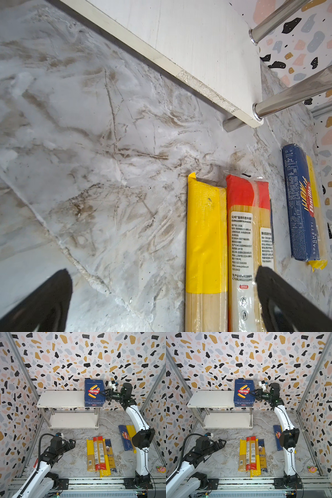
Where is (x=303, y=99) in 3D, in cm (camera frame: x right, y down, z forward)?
(20.3, -9.0, 28.0)

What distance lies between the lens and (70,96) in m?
0.22

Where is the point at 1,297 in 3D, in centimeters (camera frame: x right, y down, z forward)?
(-13.7, 10.2, 14.9)

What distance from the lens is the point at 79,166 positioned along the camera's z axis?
20.6 cm

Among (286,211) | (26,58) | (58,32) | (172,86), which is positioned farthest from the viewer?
(286,211)

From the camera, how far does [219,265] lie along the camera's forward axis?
263 millimetres

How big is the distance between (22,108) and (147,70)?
0.578 ft

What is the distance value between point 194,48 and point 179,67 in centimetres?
4.9

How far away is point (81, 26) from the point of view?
0.794 ft

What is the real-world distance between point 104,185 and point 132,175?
3.9cm

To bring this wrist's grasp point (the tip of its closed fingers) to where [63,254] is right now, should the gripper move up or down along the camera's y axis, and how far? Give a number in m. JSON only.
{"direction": "down", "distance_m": 0.027}

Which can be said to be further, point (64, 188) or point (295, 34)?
point (295, 34)

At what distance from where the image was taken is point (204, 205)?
281mm

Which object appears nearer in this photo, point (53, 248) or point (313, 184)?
point (53, 248)

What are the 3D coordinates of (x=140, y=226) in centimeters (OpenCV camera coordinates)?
(-3.3, 7.2, 23.4)

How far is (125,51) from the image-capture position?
0.900ft

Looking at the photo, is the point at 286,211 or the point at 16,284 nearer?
the point at 16,284

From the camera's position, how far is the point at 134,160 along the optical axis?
0.25m

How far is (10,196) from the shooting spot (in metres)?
0.17

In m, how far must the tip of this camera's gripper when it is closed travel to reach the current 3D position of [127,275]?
0.14

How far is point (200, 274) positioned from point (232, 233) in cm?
7.6

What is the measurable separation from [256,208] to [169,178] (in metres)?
0.15

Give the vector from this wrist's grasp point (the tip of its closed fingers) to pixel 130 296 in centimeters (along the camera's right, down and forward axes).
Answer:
(-4.0, 8.6, 11.7)

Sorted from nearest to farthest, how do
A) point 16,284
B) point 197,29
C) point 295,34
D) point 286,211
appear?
point 16,284 → point 197,29 → point 286,211 → point 295,34

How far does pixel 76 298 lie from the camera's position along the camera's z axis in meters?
0.18

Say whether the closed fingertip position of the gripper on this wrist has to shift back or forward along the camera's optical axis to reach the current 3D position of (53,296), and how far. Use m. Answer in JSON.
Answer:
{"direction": "back", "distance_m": 0.017}

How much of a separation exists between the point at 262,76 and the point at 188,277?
0.54m
